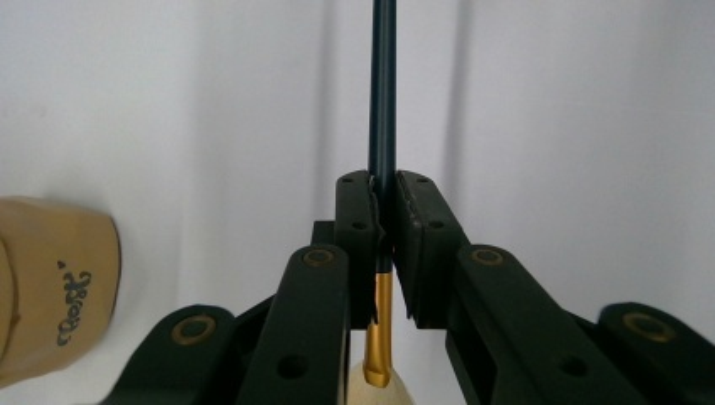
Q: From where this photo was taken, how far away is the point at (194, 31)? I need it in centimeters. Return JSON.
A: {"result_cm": 17.8}
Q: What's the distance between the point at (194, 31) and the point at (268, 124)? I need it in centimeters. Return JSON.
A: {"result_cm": 5.9}
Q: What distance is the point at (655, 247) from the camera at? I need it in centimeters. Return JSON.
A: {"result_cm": 16.8}
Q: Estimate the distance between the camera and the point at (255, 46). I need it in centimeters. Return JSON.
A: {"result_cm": 17.6}
